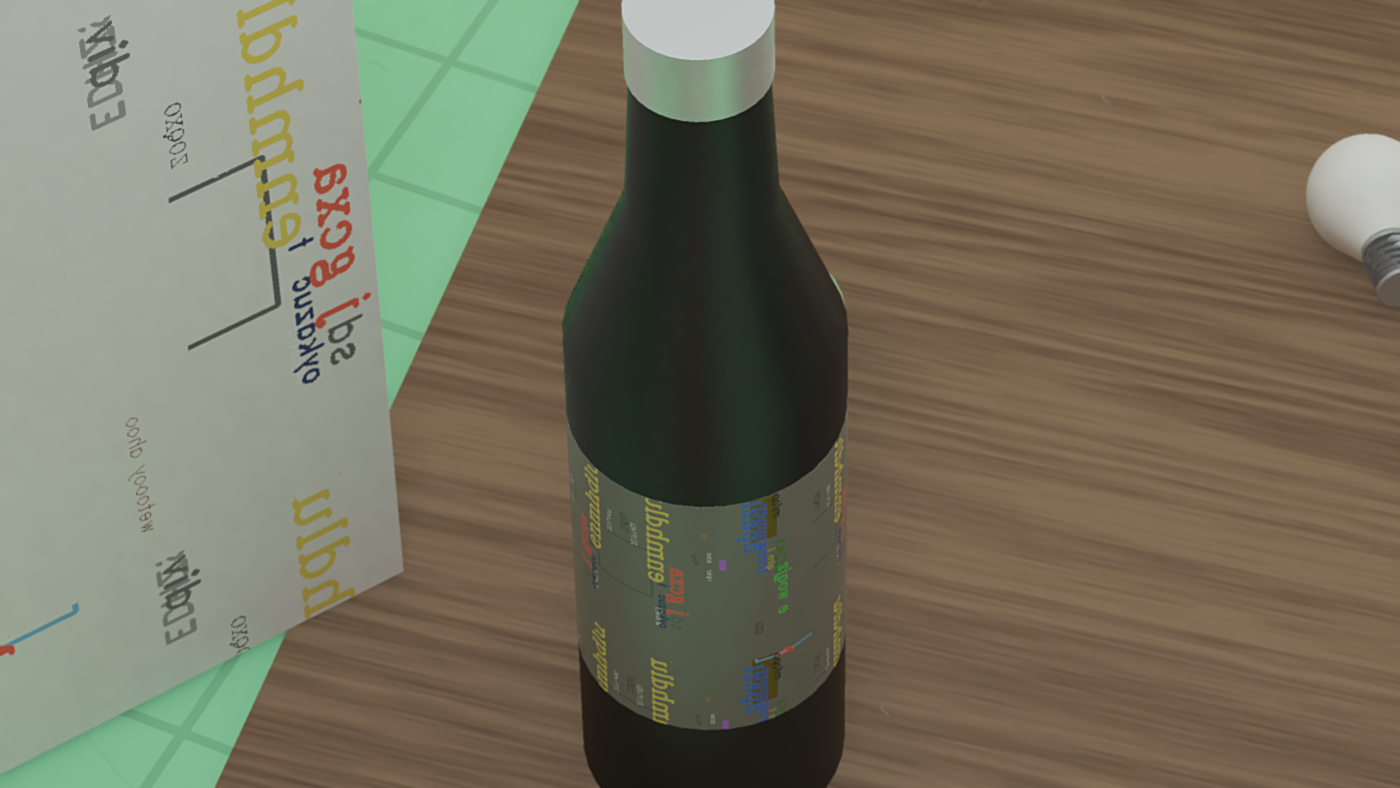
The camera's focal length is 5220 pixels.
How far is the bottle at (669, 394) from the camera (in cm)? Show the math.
Physical size ≈ 5.9 cm
Edge pixels: (565, 394), (847, 394)
Size in the image = 847 - 565 = 282 px
Depth = focal length * physical size / size in the image = 5220 * 5.9 / 282 = 109.2 cm
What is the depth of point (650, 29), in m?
1.020
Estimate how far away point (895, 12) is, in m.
1.354
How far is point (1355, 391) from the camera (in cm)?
126.3
